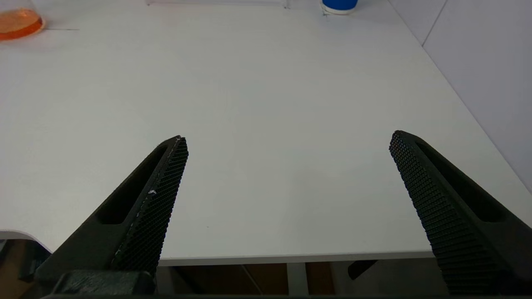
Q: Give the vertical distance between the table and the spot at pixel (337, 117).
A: 0 mm
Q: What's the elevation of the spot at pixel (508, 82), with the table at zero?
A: 51 mm
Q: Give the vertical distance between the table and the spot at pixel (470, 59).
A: 40 mm
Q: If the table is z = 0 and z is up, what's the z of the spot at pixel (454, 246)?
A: 130 mm
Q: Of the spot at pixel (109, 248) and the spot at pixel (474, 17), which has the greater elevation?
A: The spot at pixel (109, 248)
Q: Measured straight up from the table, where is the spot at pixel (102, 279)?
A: 143 mm
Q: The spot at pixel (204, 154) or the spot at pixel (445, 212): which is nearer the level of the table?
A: The spot at pixel (204, 154)
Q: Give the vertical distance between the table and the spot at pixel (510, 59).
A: 67 mm
